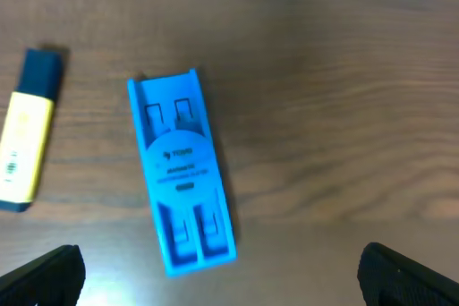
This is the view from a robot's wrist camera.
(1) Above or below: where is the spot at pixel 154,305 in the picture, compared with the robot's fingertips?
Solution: below
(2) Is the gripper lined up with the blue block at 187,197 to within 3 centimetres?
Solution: no
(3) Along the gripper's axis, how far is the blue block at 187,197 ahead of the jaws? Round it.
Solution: about 4 inches
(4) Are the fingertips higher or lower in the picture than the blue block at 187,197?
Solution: lower
